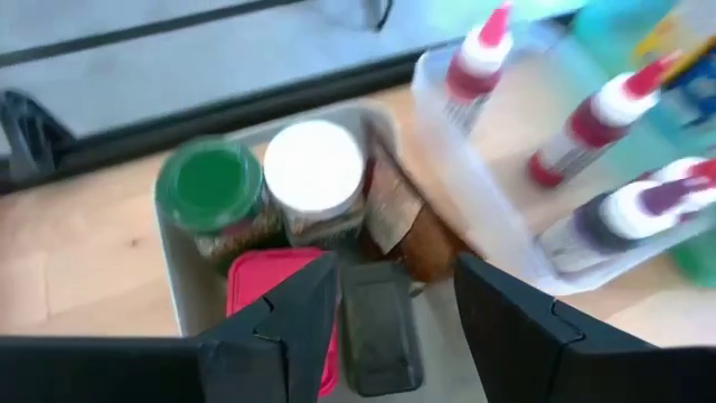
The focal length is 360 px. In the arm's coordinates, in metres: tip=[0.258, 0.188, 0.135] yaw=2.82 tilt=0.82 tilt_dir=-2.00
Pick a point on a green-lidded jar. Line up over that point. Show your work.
Green-lidded jar: at (209, 191)
Where the gripper would land: (368, 308)
Gap right in the image ~ -0.071 m
Gap up in the image ~ 0.041 m
Image right, in the arm's axes = (cos(yaw), sin(yaw)) = (cos(2.82), sin(2.82)) = (-0.949, 0.316)
Image up, in the arm's axes = (-sin(yaw), cos(yaw)) = (-0.316, -0.949)
Move = gap right * image right + gap up * image up = -0.071 * (-0.949, 0.316) + 0.041 * (-0.316, -0.949) = (0.054, -0.061) m
New position = tip + move = (0.258, 0.188) + (0.054, -0.061) = (0.312, 0.127) m
Distance to move = sqrt(0.054**2 + (-0.061)**2) = 0.081 m
Lined up already (within 0.02 m)? 0.081 >= 0.02, so no
